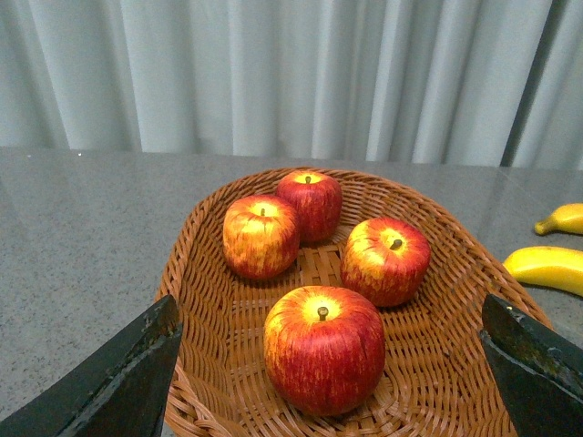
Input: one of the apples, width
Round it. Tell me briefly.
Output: I'd say 7 cm.
